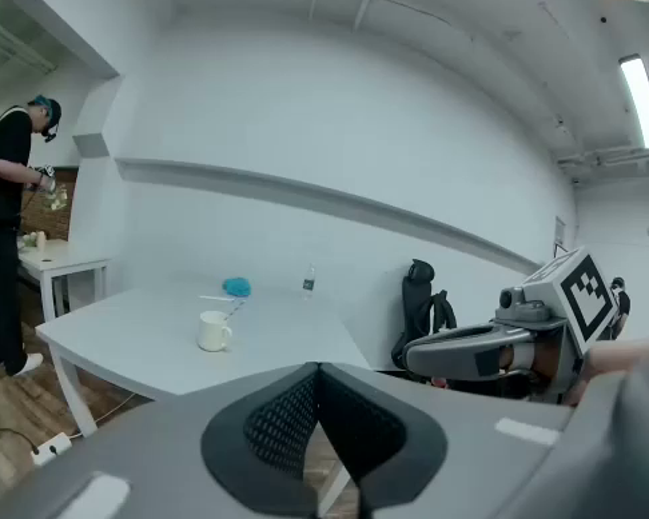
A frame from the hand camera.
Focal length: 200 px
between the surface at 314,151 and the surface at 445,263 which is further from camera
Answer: surface at 445,263
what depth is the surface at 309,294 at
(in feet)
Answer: 4.0
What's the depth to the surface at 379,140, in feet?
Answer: 4.3
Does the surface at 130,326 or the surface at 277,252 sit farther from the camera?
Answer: surface at 277,252
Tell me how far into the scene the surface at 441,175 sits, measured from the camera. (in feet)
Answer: 4.6
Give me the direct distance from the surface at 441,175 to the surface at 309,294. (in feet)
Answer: 4.4
